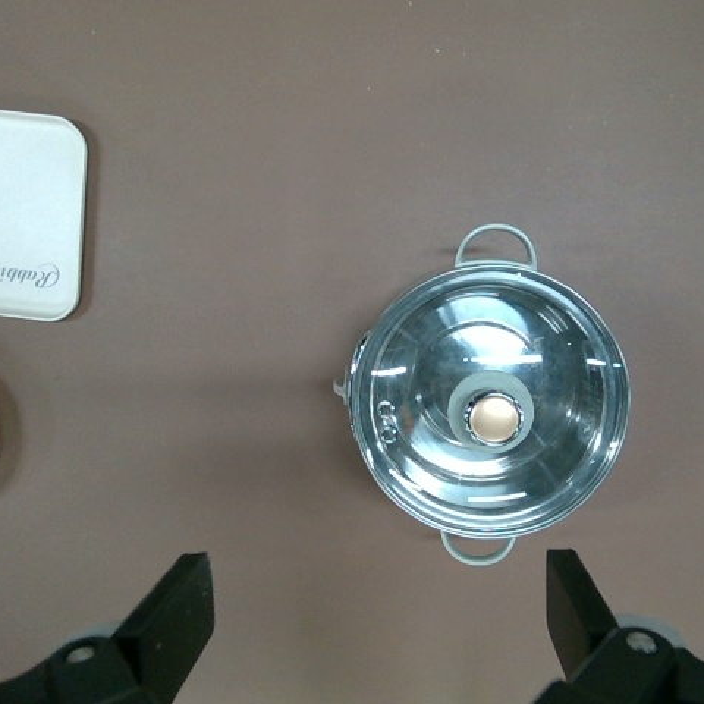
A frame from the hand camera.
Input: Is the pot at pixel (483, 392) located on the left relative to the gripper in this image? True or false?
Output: false
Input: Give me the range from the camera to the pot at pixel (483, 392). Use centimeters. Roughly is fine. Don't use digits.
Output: forty-seven centimetres
